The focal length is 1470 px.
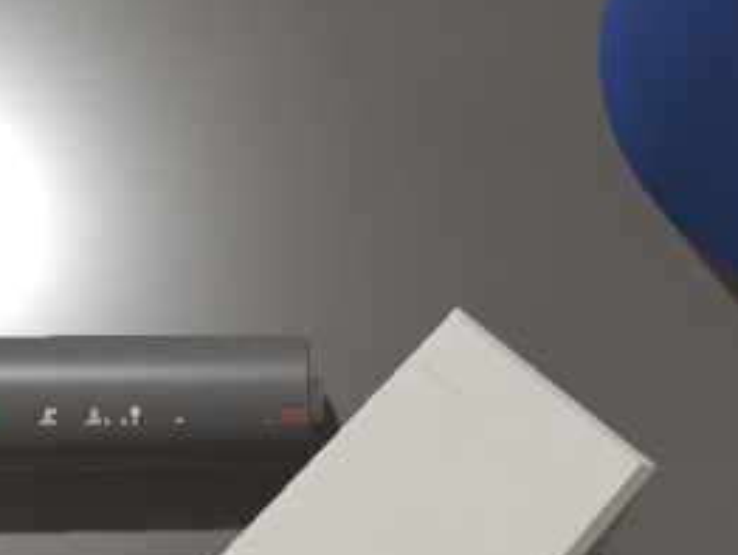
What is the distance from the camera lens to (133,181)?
0.591ft

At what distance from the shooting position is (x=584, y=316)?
0.17 metres

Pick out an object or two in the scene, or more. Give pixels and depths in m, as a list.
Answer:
- battery [66,401]: 0.153 m

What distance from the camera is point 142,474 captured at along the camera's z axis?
16.4 cm

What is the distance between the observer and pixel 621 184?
183mm

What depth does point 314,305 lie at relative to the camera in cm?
17.4

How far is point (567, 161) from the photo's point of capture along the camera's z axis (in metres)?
0.18

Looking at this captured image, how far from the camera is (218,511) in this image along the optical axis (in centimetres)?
16.2

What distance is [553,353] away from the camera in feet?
0.56
